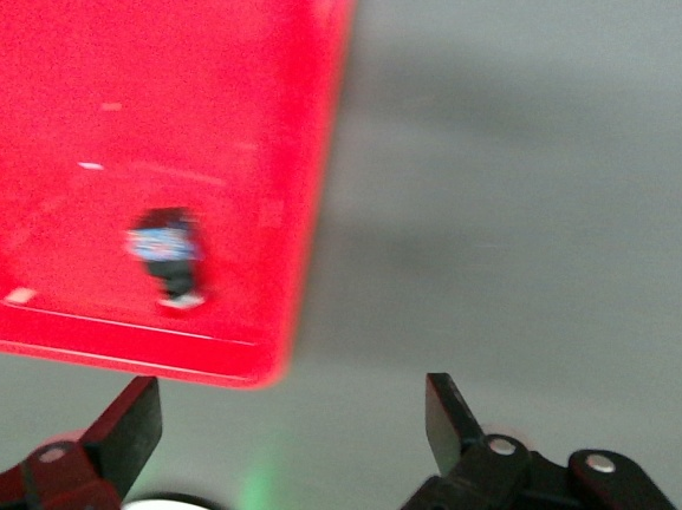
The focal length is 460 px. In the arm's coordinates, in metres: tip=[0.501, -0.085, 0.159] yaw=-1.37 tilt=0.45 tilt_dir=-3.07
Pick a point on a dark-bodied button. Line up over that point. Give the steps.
Dark-bodied button: at (166, 253)
Where the gripper would land: (323, 196)
Offset right in the picture ≈ -0.103 m
Offset up in the picture ≈ -0.028 m
Picture right, in the arm's axes = (cos(yaw), sin(yaw)) = (cos(-1.37), sin(-1.37)) = (0.199, -0.980)
Picture up, in the arm's axes = (-sin(yaw), cos(yaw)) = (0.980, 0.199)
Move = offset right · picture right + offset up · picture up = -0.103 · (0.199, -0.980) + (-0.028) · (0.980, 0.199) = (-0.048, 0.095) m
Target = tip + move = (0.501, -0.085) + (-0.048, 0.095) = (0.453, 0.010) m
Length of the move = √((-0.048)² + 0.095²) = 0.106 m
Lined up already (within 0.02 m)? 0.106 ≥ 0.02, so no
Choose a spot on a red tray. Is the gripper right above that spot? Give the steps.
Red tray: at (121, 63)
Where the gripper would land: (323, 196)
Offset right in the picture ≈ -0.117 m
Offset up in the picture ≈ 0.088 m
Picture right, in the arm's axes = (cos(yaw), sin(yaw)) = (cos(-1.37), sin(-1.37)) = (0.199, -0.980)
Picture up, in the arm's axes = (-sin(yaw), cos(yaw)) = (0.980, 0.199)
Move = offset right · picture right + offset up · picture up = -0.117 · (0.199, -0.980) + 0.088 · (0.980, 0.199) = (0.063, 0.132) m
Target = tip + move = (0.501, -0.085) + (0.063, 0.132) = (0.564, 0.047) m
Length of the move = √(0.063² + 0.132²) = 0.146 m
Lined up (within 0.02 m)? 0.146 ≥ 0.02, so no
